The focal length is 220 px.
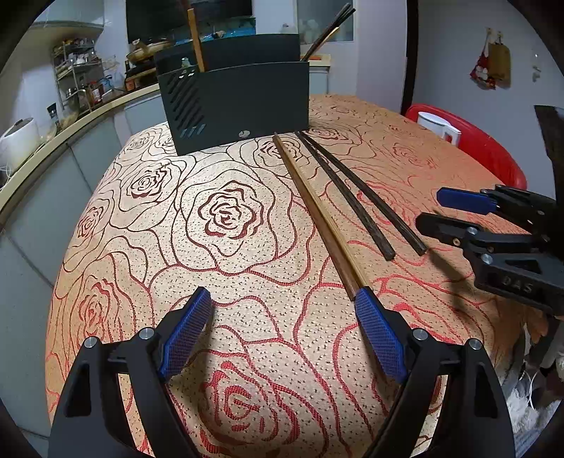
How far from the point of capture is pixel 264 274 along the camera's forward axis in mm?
139

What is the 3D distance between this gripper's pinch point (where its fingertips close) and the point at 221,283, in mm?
39

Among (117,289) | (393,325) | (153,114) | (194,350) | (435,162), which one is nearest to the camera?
(393,325)

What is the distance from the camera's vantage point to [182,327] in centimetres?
7.9

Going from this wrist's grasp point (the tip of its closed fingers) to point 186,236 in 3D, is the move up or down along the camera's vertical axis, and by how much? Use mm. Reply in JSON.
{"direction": "up", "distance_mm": 33}

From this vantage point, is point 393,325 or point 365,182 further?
point 365,182

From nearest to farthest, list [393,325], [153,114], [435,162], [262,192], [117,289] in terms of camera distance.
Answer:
1. [393,325]
2. [117,289]
3. [262,192]
4. [435,162]
5. [153,114]

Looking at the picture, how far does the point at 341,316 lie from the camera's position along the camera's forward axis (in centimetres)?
11.6

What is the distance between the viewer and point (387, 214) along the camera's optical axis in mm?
172

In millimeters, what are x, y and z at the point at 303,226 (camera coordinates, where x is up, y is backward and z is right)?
(6, -168, 17)

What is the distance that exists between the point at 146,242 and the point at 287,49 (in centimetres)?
32.6

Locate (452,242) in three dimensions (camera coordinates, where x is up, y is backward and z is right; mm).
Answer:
(-6, -112, 114)

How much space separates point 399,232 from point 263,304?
0.121 meters

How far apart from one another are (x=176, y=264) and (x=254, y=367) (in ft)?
0.302

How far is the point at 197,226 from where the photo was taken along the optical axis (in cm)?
17.2

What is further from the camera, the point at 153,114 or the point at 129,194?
the point at 153,114

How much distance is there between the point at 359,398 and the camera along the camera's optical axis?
0.265 ft

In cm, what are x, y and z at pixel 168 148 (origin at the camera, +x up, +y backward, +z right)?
(14.3, -30.8, -18.9)

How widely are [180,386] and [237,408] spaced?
3.4 centimetres

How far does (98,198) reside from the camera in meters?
0.225

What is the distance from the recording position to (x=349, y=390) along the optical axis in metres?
0.085

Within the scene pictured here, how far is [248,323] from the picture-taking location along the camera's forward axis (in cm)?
11.6

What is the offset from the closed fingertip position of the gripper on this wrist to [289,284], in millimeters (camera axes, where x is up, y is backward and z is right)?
(3, -2, 5)

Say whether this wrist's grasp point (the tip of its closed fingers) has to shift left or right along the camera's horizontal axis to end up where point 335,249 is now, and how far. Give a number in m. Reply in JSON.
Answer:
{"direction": "right", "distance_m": 0.038}

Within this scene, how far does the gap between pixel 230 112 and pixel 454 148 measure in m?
0.421

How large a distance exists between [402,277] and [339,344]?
0.065m
